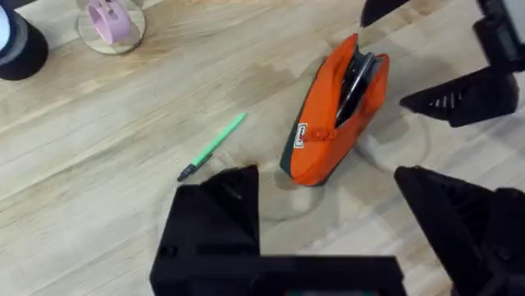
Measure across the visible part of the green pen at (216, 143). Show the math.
True size ≈ 14.5 cm
Opposite edges: (178, 181), (246, 115)
Size in the image = √((246 - 178)² + (181 - 115)²) = 95 px
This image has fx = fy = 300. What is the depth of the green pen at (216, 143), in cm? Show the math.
Distance = focal length · true size / size in the image = 300 · 14.5 / 95 = 45.8 cm
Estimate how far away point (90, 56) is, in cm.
47.3
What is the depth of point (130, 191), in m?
0.45
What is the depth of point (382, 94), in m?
0.43
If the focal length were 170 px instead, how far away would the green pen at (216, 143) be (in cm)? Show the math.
Distance = focal length · true size / size in the image = 170 · 14.5 / 95 = 25.9 cm
